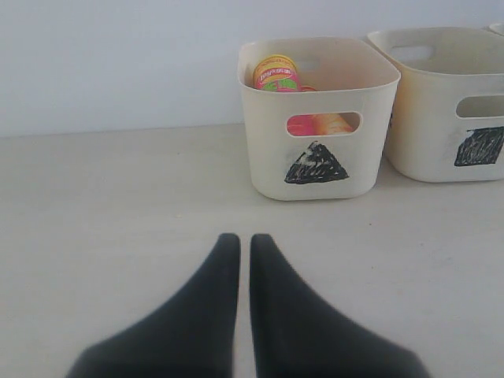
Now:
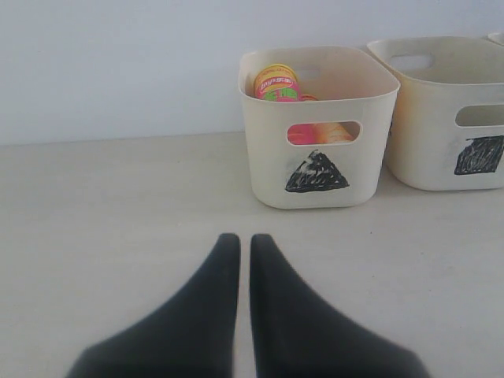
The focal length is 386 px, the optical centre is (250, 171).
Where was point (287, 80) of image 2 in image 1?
[286, 71]
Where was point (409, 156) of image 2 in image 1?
[409, 147]
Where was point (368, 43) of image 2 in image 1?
[369, 34]
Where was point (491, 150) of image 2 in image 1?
[492, 141]
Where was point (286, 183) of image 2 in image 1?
[285, 174]
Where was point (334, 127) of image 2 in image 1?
[334, 118]
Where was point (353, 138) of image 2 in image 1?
[353, 130]
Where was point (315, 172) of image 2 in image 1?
[315, 163]
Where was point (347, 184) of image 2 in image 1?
[347, 176]
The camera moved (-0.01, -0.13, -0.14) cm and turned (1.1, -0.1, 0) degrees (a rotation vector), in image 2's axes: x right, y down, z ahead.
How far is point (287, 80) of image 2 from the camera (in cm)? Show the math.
Same point in image 1: (286, 71)
Lens distortion: small
With the camera's turn undone = (286, 71) rotated by (-1.1, 0.1, 0) degrees = (287, 79)
Shift in y = 79 - 80 = -1 px, too small to triangulate
Depth by eye ≈ 56.1 cm
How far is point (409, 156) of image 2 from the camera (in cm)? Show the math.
Same point in image 1: (409, 147)
Lens distortion: small
With the camera's turn undone = (409, 147) rotated by (-1.1, 0.1, 0) degrees = (410, 154)
Shift in y = 154 - 156 = -2 px, too small to triangulate
Depth by eye ≈ 47.9 cm
